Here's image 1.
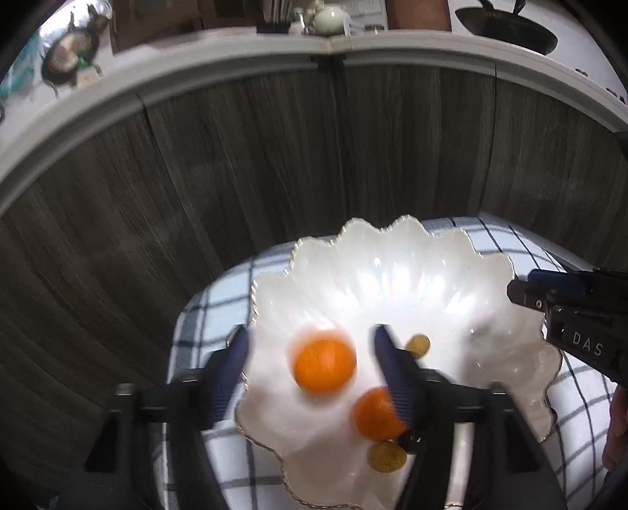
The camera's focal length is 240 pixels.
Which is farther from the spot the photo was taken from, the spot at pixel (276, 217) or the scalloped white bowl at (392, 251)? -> the spot at pixel (276, 217)
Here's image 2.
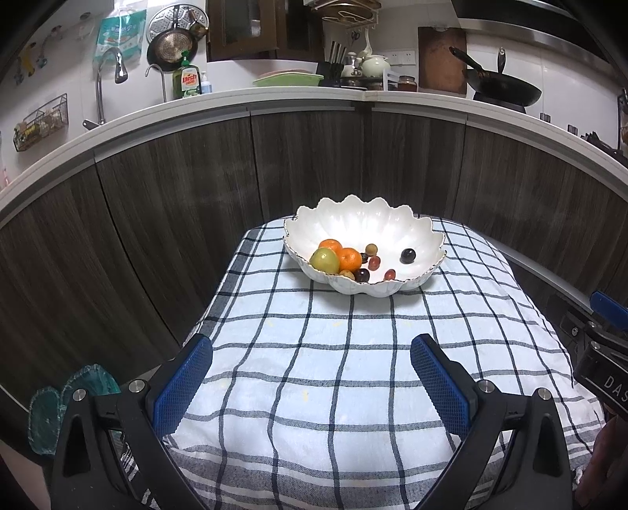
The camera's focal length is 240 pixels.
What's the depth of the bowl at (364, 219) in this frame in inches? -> about 19.7 in
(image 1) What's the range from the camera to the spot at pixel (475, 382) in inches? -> about 6.6 in
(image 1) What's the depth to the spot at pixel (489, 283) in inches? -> about 8.1 in
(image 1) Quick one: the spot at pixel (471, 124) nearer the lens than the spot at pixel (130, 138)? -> no
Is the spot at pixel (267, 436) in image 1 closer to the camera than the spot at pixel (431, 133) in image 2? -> yes
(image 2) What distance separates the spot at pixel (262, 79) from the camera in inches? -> about 30.9 in
